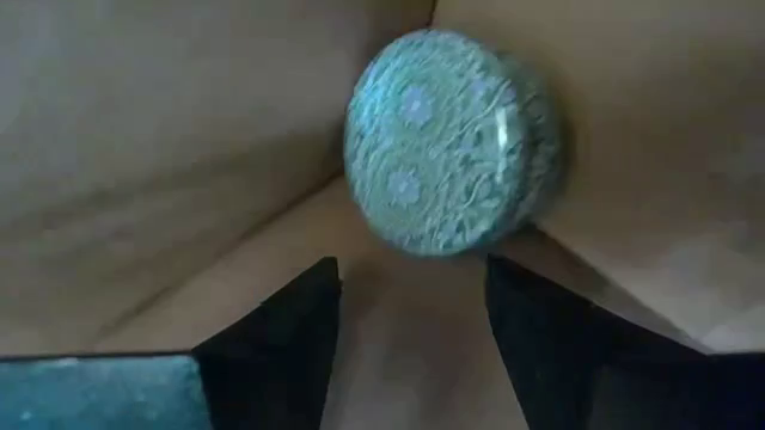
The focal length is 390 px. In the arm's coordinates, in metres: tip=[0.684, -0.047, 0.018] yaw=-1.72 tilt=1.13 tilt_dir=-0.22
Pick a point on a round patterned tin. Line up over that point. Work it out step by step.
Round patterned tin: at (448, 143)
Going straight down, the gripper lands at: (408, 311)
Error right in the image: about 0.003 m
Error up in the image: about 0.028 m
Image right, in the arm's axes = (cos(yaw), sin(yaw)) = (cos(-1.72), sin(-1.72)) = (-0.149, -0.989)
Image up, in the arm's axes = (-sin(yaw), cos(yaw)) = (0.989, -0.149)
Move = error right * image right + error up * image up = 0.003 * (-0.149, -0.989) + 0.028 * (0.989, -0.149) = (0.027, -0.007) m
Goal = tip + move = (0.684, -0.047) + (0.027, -0.007) = (0.711, -0.054) m
Length of the move = sqrt(0.027^2 + (-0.007)^2) = 0.028 m
Already lined up (within 0.02 m)? 0.028 >= 0.02, so no
